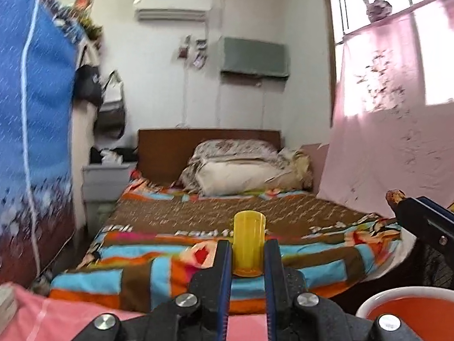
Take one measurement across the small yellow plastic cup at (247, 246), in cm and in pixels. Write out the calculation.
Real size ~ 3.2 cm
Edges: (247, 277), (249, 210)
Apparent size = sqrt((249 - 247)**2 + (277 - 210)**2) = 67 px
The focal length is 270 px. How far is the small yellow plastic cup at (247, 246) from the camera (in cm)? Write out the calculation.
Distance = focal length * real size / apparent size = 270 * 3.2 / 67 = 12.9 cm
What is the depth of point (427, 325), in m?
0.38
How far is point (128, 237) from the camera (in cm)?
89.6
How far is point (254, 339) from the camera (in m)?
0.28
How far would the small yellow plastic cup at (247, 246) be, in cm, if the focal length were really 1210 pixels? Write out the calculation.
Distance = focal length * real size / apparent size = 1210 * 3.2 / 67 = 57.8 cm
